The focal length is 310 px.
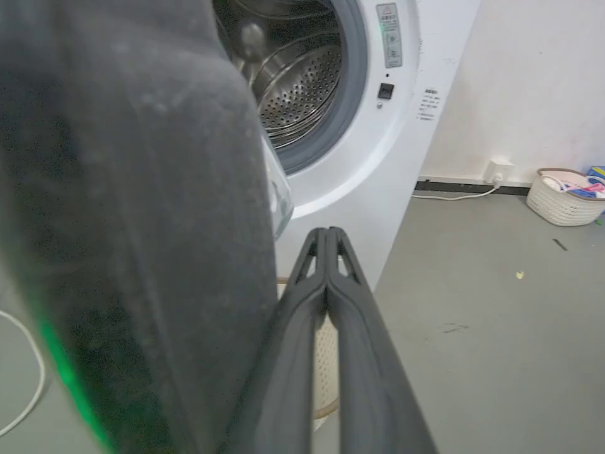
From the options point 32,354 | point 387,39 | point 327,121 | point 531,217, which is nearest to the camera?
point 387,39

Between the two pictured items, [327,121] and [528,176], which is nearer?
[327,121]

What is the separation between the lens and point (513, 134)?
1.085m

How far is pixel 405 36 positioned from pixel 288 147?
0.793 ft

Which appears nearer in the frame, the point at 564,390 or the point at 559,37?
the point at 564,390

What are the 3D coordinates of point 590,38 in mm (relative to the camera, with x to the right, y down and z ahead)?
(946, -623, 871)

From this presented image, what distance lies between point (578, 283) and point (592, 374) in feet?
1.101

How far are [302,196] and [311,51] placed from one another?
1.382ft

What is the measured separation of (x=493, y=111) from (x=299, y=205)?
0.911 meters

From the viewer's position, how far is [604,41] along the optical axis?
0.875 metres

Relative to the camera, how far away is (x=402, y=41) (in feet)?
1.336

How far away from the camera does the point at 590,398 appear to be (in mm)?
573

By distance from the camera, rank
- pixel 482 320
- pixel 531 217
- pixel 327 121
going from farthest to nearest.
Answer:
pixel 531 217
pixel 482 320
pixel 327 121

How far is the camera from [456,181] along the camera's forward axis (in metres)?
1.184

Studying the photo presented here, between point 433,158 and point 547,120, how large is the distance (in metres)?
0.455

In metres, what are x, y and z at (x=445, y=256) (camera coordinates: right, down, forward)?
(0.432, 0.091, 0.904)

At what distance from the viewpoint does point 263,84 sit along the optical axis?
2.529 ft

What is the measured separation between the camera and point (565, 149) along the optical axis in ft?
3.662

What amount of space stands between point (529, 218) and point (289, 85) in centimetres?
102.8

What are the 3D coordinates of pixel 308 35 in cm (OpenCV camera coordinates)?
(1.2, -45.4, 71.9)

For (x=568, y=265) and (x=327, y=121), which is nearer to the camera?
(x=327, y=121)

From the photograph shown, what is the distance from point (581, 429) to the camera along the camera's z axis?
1.722 feet

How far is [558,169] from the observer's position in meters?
1.156
